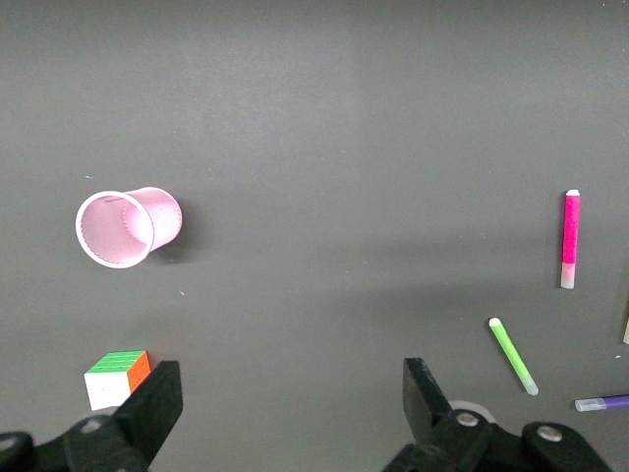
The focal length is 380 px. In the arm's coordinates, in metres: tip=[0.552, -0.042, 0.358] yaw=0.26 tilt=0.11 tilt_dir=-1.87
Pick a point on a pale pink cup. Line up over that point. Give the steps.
Pale pink cup: pixel (121, 226)
Spot straight below the gripper: (325, 237)
Error right in the picture ≈ -0.268 m
Error up in the picture ≈ 0.024 m
Picture right, in the arm's axes = (cos(yaw), sin(yaw)) = (cos(0.26), sin(0.26)) = (0.966, 0.257)
Picture up, in the arm's axes = (-sin(yaw), cos(yaw)) = (-0.257, 0.966)
Move = error right * picture right + error up * picture up = -0.268 * (0.966, 0.257) + 0.024 * (-0.257, 0.966) = (-0.265, -0.046) m
Goal = tip + move = (0.552, -0.042) + (-0.265, -0.046) = (0.287, -0.088) m
Length of the move = sqrt((-0.265)^2 + (-0.046)^2) = 0.269 m
Lined up to begin with (within 0.02 m)? 0.269 >= 0.02, so no
